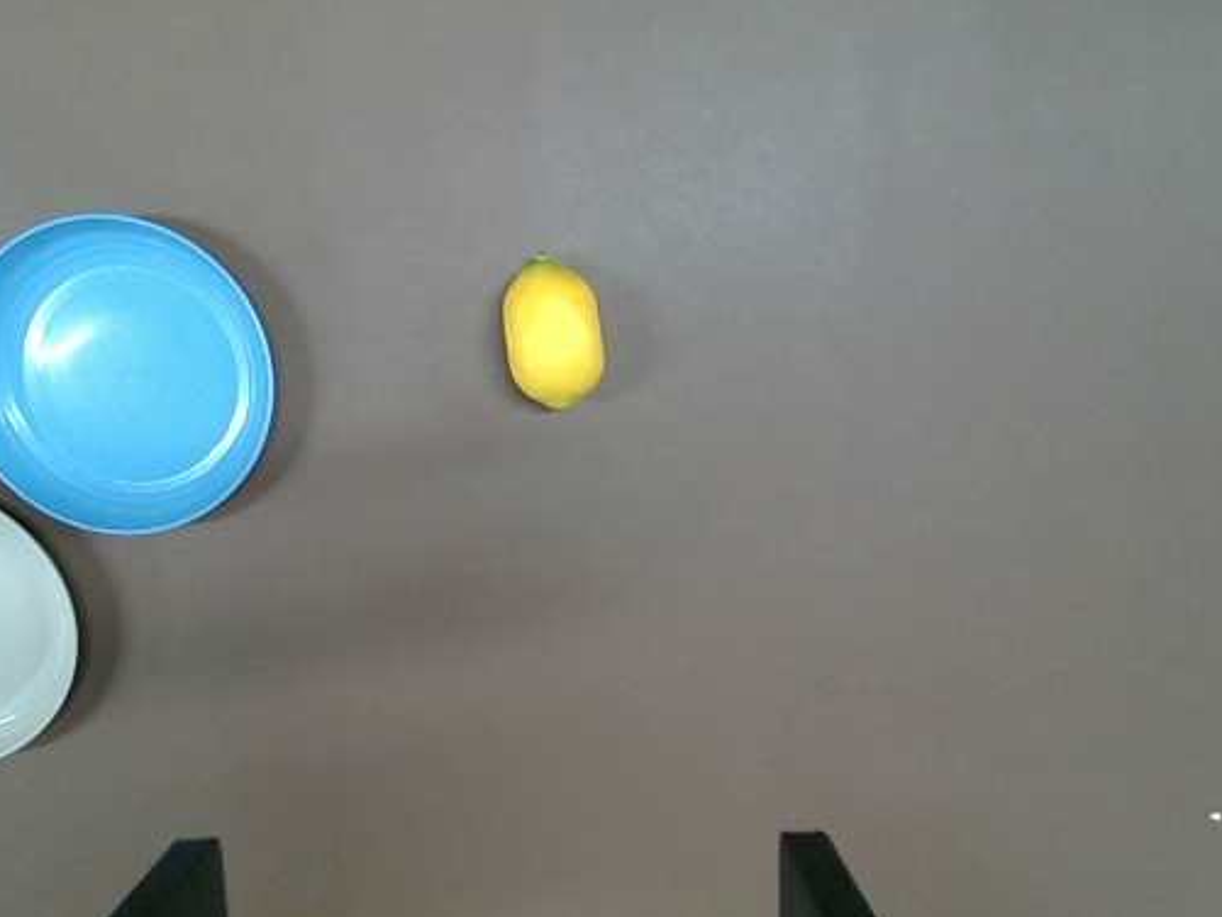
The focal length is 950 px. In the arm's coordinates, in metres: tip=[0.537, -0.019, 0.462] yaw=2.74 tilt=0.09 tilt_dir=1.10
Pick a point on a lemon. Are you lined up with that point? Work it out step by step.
Lemon: pixel (552, 330)
Where the gripper would land: (546, 449)
Error right in the picture ≈ 0.006 m
Error up in the picture ≈ 0.079 m
Picture right, in the arm's axes = (cos(yaw), sin(yaw)) = (cos(2.74), sin(2.74)) = (-0.920, 0.391)
Picture up, in the arm's axes = (-sin(yaw), cos(yaw)) = (-0.391, -0.920)
Move = error right · picture right + error up · picture up = 0.006 · (-0.920, 0.391) + 0.079 · (-0.391, -0.920) = (-0.036, -0.070) m
Target = tip + move = (0.537, -0.019) + (-0.036, -0.070) = (0.501, -0.089) m
Distance to move = √((-0.036)² + (-0.070)²) = 0.079 m
Lined up (within 0.02 m)? 0.079 ≥ 0.02, so no
